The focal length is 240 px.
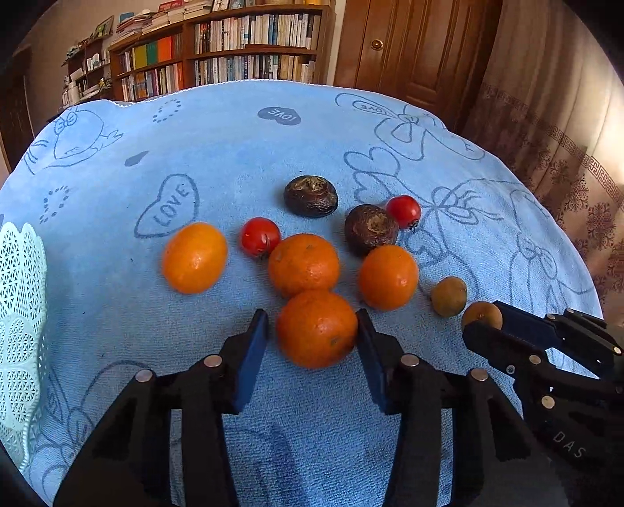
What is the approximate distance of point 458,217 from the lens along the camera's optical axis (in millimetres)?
214

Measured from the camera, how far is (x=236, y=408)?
6.2 centimetres

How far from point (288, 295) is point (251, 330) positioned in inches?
1.25

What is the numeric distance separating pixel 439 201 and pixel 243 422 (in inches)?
10.18

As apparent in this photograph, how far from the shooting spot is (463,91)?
90.7 cm

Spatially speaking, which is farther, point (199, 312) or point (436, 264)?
point (436, 264)

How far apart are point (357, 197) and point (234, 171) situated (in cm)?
11.8

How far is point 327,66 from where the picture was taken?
3.323ft

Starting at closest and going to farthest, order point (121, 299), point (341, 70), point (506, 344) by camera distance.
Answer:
point (506, 344) < point (121, 299) < point (341, 70)

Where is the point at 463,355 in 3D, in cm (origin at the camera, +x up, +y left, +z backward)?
(-6.5, -10.0, -12.3)

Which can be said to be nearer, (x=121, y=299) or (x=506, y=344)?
(x=506, y=344)

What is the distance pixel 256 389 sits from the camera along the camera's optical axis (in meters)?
0.10

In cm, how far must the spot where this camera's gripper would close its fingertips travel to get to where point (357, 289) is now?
3.7

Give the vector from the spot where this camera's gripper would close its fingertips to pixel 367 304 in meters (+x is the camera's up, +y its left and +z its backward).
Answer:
(0.007, -0.034, -0.003)

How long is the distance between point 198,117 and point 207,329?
1.069ft

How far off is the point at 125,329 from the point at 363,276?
0.475 ft

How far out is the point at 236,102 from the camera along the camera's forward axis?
331mm

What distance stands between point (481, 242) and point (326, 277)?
0.587 feet

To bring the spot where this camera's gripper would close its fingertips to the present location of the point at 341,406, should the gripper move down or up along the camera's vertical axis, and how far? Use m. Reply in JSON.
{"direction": "down", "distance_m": 0.040}

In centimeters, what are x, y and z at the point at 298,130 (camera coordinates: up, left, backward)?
(16.3, 1.4, -28.2)

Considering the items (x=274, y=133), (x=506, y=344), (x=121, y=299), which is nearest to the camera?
(x=506, y=344)

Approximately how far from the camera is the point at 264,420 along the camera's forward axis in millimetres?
93

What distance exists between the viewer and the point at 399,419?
9.8cm

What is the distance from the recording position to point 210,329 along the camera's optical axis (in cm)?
11.9

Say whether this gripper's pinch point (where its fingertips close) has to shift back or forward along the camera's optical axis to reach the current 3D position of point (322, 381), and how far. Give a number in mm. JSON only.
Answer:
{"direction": "back", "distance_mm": 21}

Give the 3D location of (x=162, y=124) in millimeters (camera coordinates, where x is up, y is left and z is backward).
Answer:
(203, 228, -280)

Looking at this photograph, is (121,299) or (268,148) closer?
(121,299)
